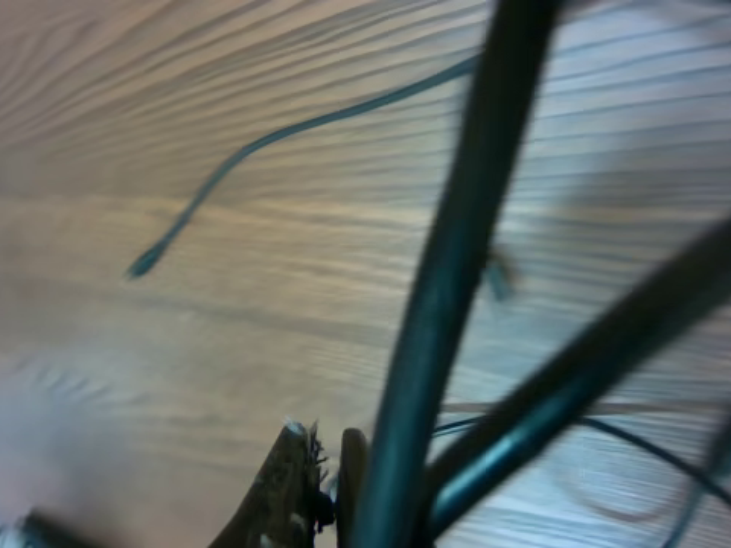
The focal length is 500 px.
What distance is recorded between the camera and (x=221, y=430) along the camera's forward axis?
36.7 centimetres

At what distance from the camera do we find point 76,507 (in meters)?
0.502

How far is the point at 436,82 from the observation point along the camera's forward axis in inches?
9.21

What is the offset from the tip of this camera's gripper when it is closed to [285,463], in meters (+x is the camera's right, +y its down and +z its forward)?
(-0.006, -0.005, -0.019)

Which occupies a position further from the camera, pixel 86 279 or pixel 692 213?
pixel 86 279

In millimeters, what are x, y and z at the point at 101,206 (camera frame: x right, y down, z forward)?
(-198, -51, 358)

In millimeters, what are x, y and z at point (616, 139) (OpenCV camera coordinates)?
(104, -56, 211)

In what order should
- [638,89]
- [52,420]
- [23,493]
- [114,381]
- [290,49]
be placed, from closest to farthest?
[638,89], [290,49], [114,381], [52,420], [23,493]

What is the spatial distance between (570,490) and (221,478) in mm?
255

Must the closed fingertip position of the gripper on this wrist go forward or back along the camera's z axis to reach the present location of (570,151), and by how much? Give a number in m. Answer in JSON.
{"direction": "forward", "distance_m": 0.124}

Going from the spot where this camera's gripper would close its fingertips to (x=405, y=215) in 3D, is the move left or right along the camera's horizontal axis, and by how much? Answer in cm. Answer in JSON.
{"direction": "right", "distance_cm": 2.7}

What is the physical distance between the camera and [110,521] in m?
0.479

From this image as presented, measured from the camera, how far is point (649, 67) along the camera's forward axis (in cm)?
19.9

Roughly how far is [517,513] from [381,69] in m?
0.249

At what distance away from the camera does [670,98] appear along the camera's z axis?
0.654ft

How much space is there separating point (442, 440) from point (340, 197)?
150mm

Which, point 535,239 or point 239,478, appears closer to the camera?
point 535,239

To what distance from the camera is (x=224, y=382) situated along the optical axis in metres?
0.352

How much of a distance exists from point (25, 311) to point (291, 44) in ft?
1.213

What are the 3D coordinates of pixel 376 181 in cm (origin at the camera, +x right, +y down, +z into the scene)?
(0.6, -4.8, 26.0)

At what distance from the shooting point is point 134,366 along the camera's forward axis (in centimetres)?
39.2

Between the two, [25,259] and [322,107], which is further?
[25,259]

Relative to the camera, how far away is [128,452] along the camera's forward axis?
43.1 cm

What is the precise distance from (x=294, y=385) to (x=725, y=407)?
0.227m

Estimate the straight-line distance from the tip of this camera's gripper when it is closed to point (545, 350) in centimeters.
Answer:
17.9

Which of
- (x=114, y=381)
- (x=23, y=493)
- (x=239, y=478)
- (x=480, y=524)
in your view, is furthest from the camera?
(x=23, y=493)

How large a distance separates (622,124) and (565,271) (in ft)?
0.220
